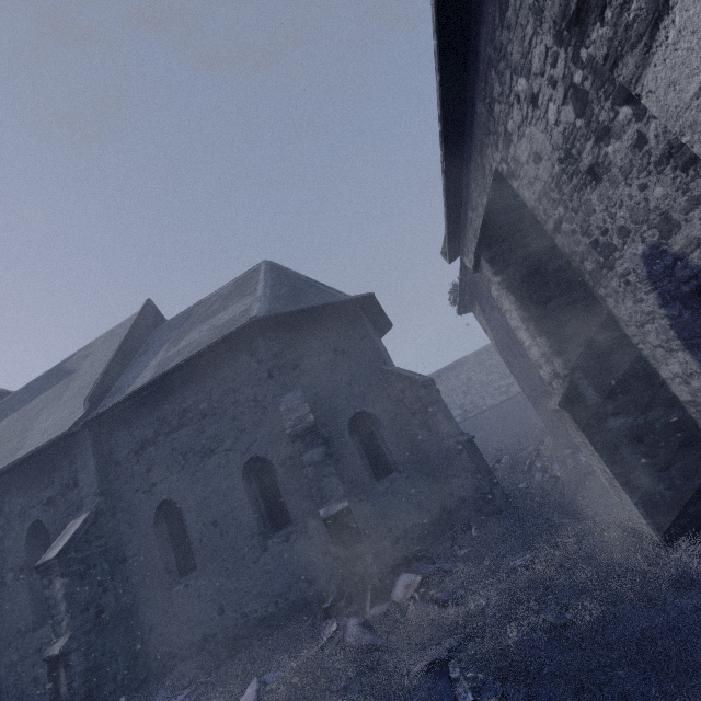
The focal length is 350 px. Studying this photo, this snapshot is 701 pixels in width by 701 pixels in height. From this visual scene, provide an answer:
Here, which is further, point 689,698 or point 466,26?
point 466,26

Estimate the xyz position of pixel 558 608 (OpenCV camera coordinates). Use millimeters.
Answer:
(2450, 3044, 4137)

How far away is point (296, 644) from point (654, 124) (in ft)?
29.5

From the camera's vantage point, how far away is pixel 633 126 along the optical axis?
10.0 feet

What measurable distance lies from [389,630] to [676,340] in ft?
18.8

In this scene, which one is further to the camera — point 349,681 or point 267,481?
point 267,481

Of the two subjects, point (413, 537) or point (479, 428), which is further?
point (479, 428)

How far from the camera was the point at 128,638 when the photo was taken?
856cm

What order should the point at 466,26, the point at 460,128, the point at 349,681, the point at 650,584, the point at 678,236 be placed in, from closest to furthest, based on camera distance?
1. the point at 678,236
2. the point at 650,584
3. the point at 466,26
4. the point at 349,681
5. the point at 460,128

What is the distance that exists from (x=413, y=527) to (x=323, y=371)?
15.0ft

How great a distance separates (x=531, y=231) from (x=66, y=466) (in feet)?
43.1

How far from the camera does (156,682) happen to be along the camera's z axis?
27.7 ft

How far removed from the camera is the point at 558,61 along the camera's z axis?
11.3 ft

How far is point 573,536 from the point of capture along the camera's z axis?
564 centimetres

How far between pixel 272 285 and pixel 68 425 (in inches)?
290

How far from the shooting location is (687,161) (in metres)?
2.78

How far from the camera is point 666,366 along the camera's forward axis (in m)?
4.29

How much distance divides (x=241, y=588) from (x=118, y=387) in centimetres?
744

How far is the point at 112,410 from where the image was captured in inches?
412

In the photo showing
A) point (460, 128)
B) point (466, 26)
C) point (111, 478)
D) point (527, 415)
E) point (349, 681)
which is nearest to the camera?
point (466, 26)

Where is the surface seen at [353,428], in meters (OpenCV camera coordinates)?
(0.07, 2.12, 9.48)

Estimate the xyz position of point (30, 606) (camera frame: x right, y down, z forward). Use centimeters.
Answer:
(-871, 695, 952)

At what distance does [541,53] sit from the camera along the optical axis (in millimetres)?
3582
